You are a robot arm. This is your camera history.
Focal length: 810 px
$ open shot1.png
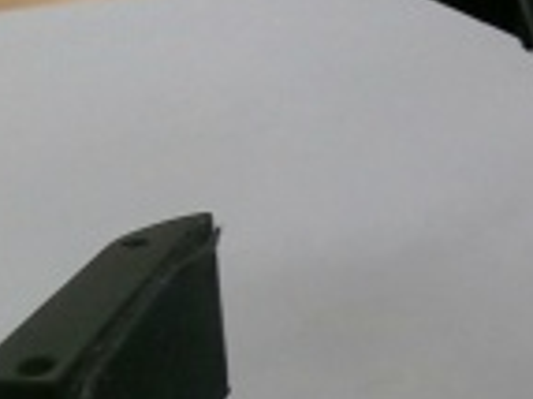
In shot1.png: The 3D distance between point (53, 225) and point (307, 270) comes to 8.6 cm.
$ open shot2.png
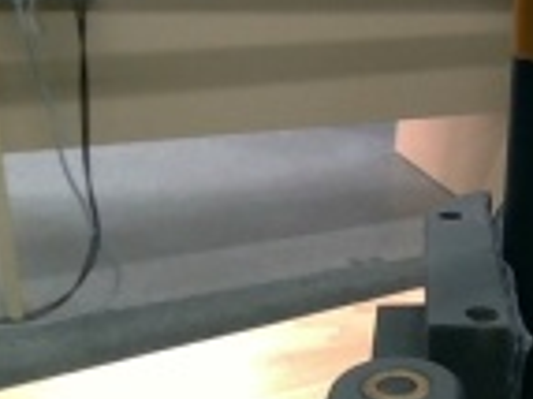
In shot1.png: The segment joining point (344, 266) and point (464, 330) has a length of 4.9 cm.
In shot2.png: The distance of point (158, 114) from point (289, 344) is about 119.3 cm.
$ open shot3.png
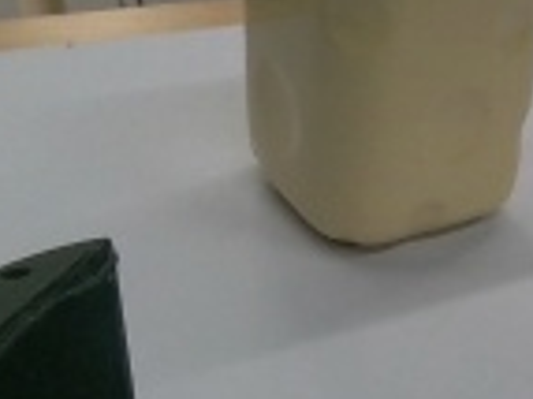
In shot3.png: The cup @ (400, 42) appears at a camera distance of 23.4 cm.
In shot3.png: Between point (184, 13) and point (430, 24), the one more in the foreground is point (430, 24).
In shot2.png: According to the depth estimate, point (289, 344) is 45.3 cm from the camera.
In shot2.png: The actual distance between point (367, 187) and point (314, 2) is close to 77.0 cm.
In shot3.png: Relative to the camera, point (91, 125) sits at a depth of 36.5 cm.
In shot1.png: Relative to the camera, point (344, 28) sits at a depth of 48.4 cm.
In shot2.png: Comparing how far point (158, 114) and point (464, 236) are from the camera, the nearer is point (464, 236).
